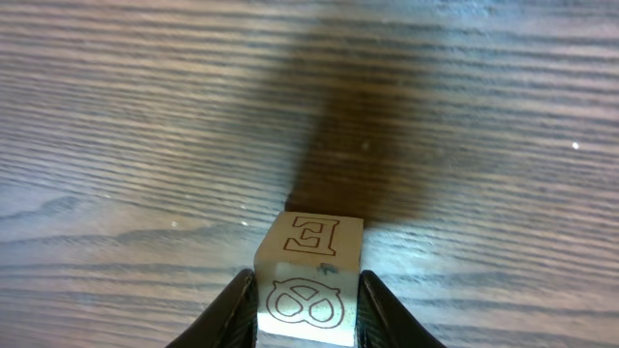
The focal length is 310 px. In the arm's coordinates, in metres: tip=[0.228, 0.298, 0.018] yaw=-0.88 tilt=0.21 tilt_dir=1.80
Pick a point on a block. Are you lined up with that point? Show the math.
Block: pixel (308, 254)
Where the gripper would land: (306, 287)
Error right in the image ≈ 0.001 m
Error up in the image ≈ 0.012 m
Image right, in the arm's axes = (cos(yaw), sin(yaw)) = (cos(-0.88), sin(-0.88)) = (0.637, -0.771)
Image up, in the arm's axes = (-sin(yaw), cos(yaw)) = (0.771, 0.637)
Move = error right × image right + error up × image up = 0.001 × (0.637, -0.771) + 0.012 × (0.771, 0.637) = (0.010, 0.007) m
New position = tip + move = (0.228, 0.298) + (0.010, 0.007) = (0.238, 0.305) m
Length of the move = √(0.010² + 0.007²) = 0.012 m
Lined up (within 0.02 m)? 0.012 < 0.02, so yes
